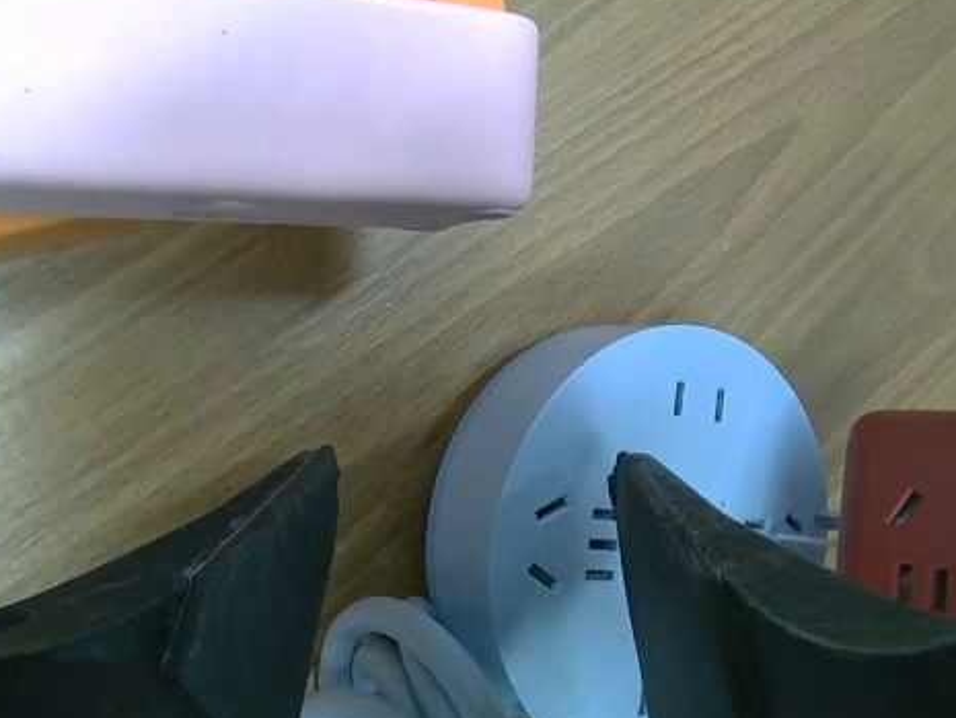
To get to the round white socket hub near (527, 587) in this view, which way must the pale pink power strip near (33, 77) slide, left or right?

right

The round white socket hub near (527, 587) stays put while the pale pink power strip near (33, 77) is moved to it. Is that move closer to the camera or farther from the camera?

farther

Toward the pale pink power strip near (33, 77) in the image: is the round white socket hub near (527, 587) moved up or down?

up

